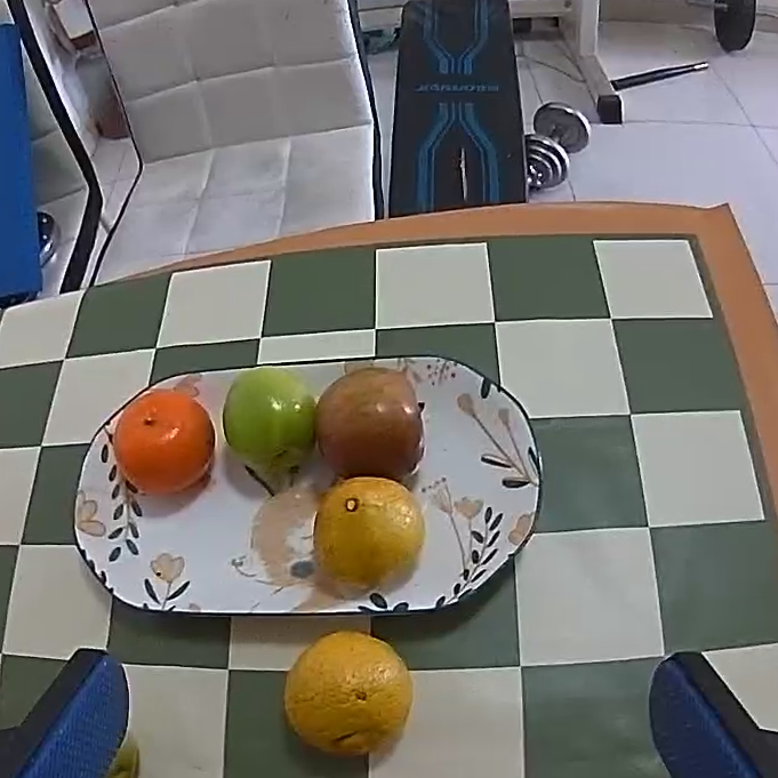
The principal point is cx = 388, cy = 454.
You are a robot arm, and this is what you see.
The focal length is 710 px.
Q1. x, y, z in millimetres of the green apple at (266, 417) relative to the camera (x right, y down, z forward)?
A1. [-64, -25, 381]

